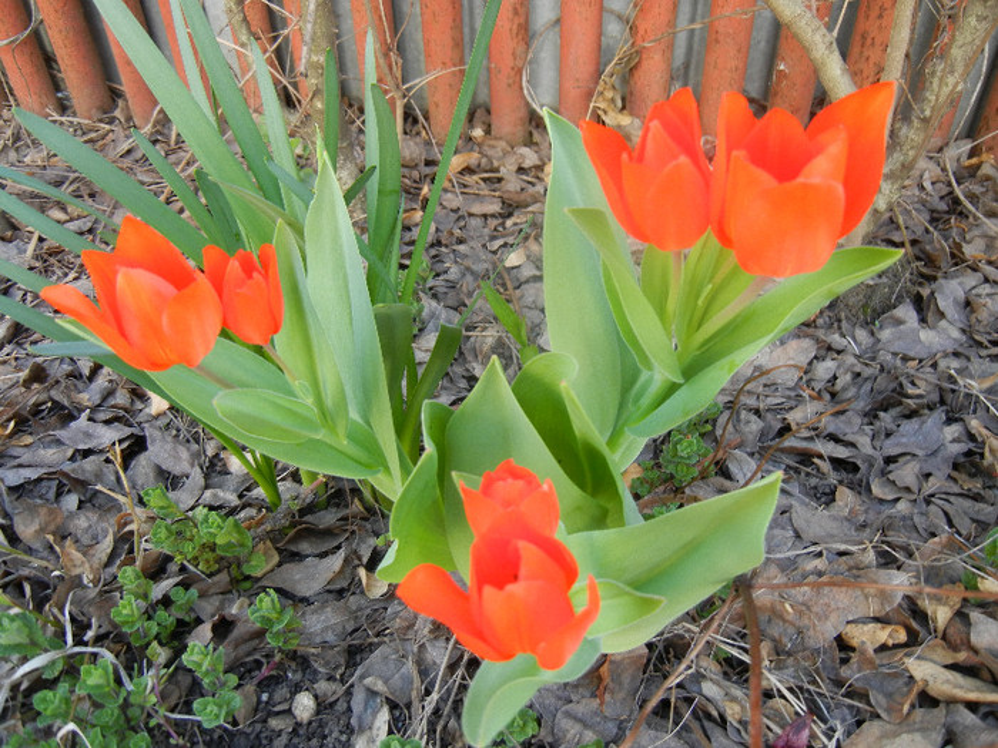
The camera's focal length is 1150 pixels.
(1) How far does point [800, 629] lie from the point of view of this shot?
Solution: 55.4 cm
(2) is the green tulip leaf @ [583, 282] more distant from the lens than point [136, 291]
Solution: yep
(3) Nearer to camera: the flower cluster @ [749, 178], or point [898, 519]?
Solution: the flower cluster @ [749, 178]
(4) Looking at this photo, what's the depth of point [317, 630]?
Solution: 57.7 cm
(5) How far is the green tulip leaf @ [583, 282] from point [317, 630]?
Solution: 22.4 cm
